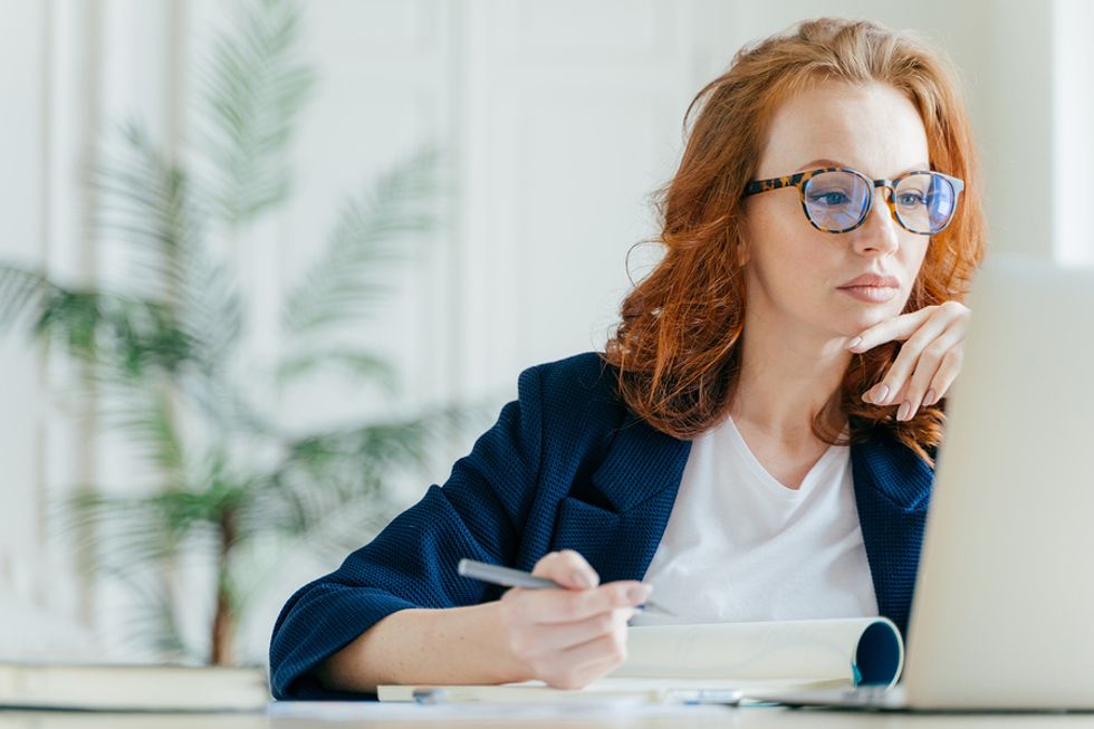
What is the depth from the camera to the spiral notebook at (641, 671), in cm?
173.5
